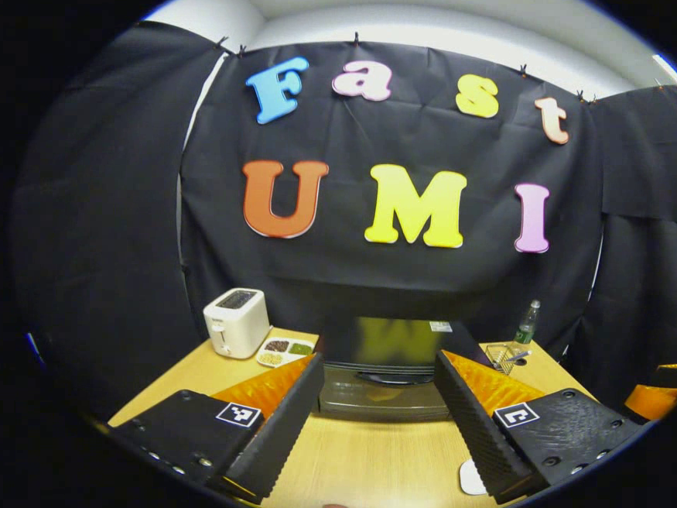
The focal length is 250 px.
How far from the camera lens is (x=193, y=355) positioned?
1.809 feet

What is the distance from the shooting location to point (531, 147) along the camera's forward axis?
2.089ft

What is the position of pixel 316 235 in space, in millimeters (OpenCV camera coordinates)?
(-75, -70, 813)

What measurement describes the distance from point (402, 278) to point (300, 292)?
34.9 cm

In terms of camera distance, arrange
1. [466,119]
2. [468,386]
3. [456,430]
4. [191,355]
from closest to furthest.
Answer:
[468,386] < [456,430] < [191,355] < [466,119]

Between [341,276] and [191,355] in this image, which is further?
[341,276]

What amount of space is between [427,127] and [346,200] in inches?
16.41

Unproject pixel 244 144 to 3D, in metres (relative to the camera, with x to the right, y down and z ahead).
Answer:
(-0.368, -0.447, 0.785)

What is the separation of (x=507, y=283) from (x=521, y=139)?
0.632 metres

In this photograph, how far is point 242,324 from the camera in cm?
57.1

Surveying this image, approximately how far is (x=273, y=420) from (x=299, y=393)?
33 millimetres

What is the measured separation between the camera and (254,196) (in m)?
0.808

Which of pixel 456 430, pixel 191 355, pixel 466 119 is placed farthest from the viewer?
pixel 466 119

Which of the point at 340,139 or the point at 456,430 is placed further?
the point at 340,139

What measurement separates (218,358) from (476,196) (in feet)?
3.219

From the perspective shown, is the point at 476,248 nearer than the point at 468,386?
No

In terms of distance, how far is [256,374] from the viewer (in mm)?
524

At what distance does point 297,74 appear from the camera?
745 millimetres

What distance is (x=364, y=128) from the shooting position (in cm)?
75.4

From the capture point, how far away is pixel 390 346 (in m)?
0.403

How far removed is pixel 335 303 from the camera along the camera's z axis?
82.2 centimetres

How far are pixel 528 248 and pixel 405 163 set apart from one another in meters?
0.563

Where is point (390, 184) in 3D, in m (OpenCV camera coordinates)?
(0.164, -0.259, 0.767)
